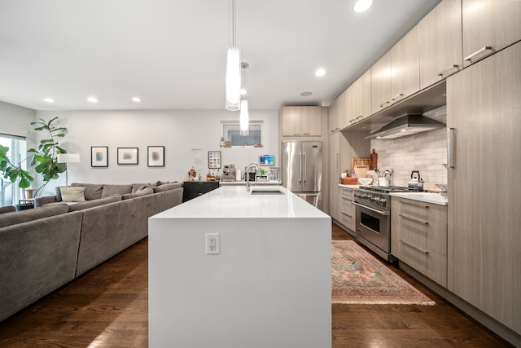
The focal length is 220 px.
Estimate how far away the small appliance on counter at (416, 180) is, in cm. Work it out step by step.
Edge pixels: (415, 170), (415, 190)
Actual size ≈ 25.1 cm
Size in pixels = 190 - 170 = 20 px
Depth = focal length × actual size / size in pixels = 220 × 25.1 / 20 = 276.1 cm
